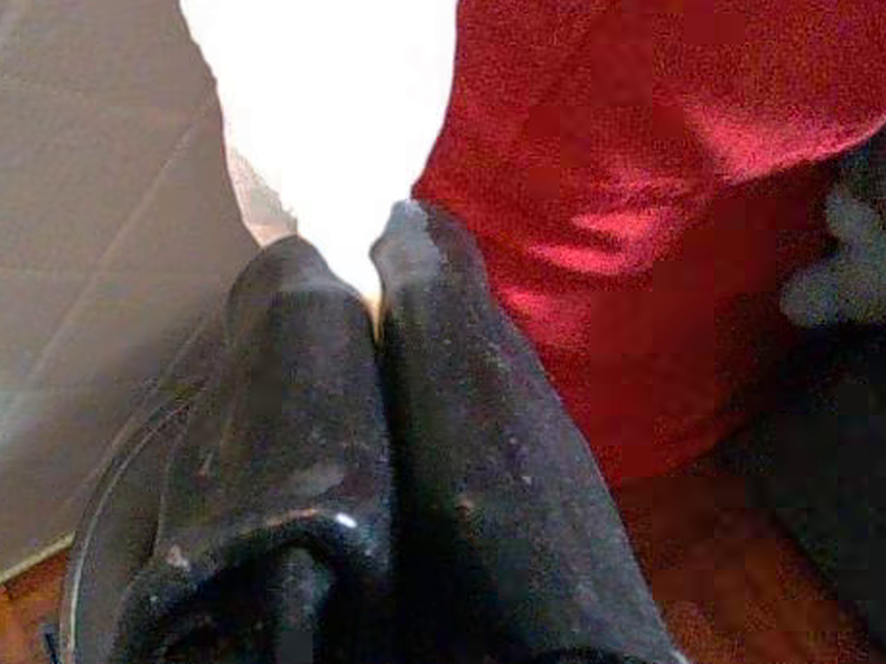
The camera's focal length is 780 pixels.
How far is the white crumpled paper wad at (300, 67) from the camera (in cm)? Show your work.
Actual size ≈ 3.3 cm
Edge pixels: (201, 54), (451, 87)
Apparent size = √((451 − 201)² + (87 − 54)²) = 252 px
Depth = focal length × actual size ÷ apparent size = 780 × 3.3 ÷ 252 = 10.2 cm
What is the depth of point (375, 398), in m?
0.062
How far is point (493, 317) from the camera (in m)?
0.073
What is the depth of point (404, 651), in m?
0.060
